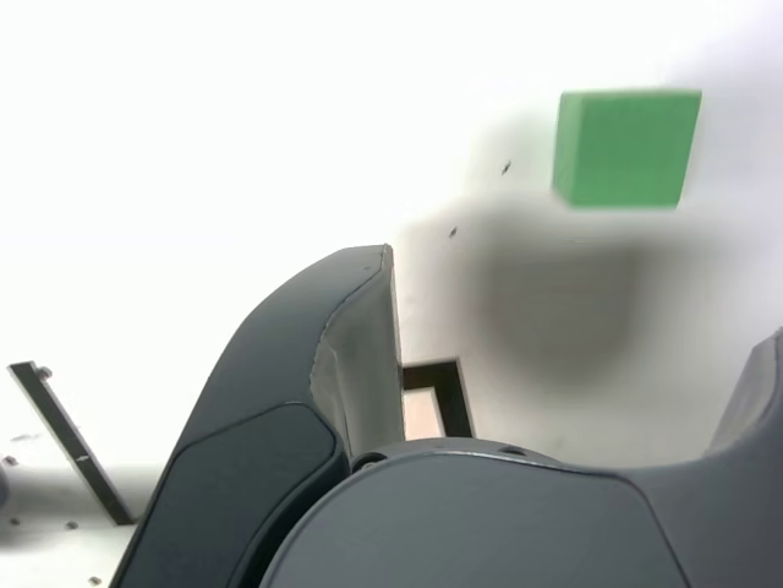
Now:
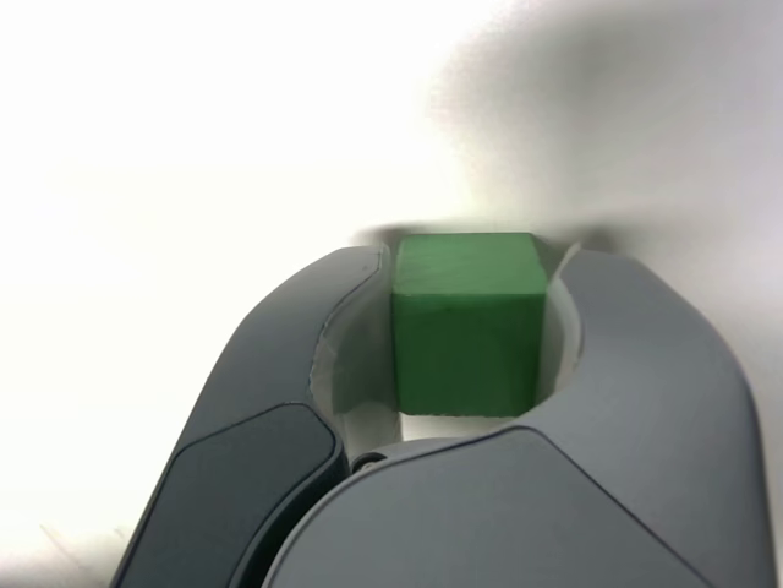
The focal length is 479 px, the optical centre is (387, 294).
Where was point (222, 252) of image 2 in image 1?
[412, 103]
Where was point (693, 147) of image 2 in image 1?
out of view
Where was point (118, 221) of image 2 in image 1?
[332, 74]
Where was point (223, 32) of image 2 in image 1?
out of view
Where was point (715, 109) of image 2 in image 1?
out of view
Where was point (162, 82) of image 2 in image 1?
out of view
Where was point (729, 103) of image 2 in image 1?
out of view
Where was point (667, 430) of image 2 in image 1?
out of view
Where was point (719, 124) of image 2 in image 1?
out of view
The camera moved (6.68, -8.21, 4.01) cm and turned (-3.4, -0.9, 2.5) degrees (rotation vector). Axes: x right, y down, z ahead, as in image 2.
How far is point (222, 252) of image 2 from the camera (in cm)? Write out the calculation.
Match in image 1: (412, 103)
Lens distortion: small
Without the rotation = (412, 103) rotated by (3.4, 0.9, -2.5) degrees = (411, 68)
Shift in x = 411 - 222 = 189 px
Pixels from centre = 411 - 387 = 24 px
Depth = (focal length × move right - pixels from centre × move ahead) / shift = (479 × 6.68 - 24 × 4.01) / 189 = (3199.72 - 96.24) / 189 = 3103.48 / 189 = 16.4 cm
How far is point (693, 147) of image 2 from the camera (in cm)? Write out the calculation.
Match in image 1: out of view, so can't triangulate
Estimated depth ≈ 12.9 cm
